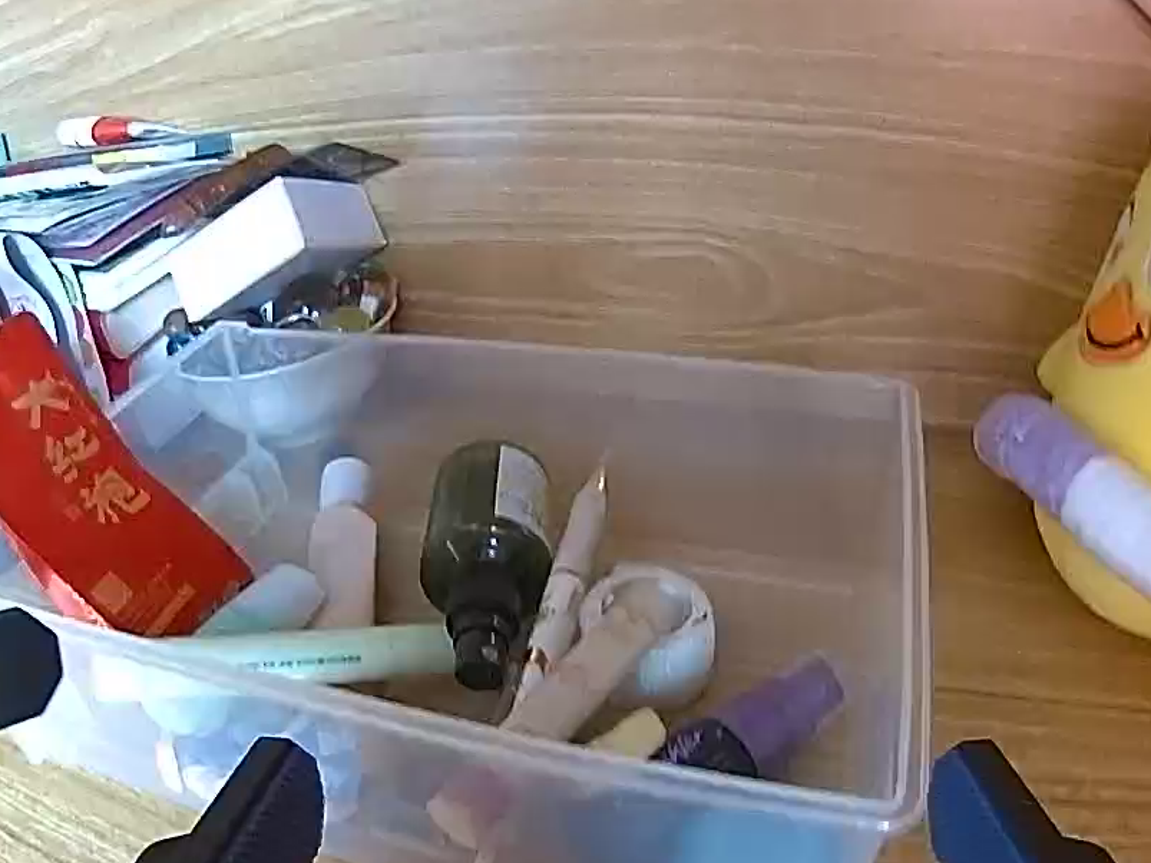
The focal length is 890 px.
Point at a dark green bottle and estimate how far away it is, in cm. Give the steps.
Position in the image: (488, 533)
Opposite edges: (420, 558), (548, 584)
Span in pixels = √((548 - 420)² + (584 - 558)²) = 131 px
Real span ≈ 3.9 cm
Distance = focal length · real span / span in pixels = 890 · 3.9 / 131 = 26.5 cm
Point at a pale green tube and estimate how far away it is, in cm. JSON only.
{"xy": [337, 651], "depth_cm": 23.8}
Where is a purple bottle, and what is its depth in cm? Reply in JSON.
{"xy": [767, 720], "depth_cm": 22.1}
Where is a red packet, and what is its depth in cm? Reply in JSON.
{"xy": [79, 490], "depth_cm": 23.8}
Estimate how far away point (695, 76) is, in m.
0.319
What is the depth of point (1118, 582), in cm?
22.3
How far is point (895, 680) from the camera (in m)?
0.174
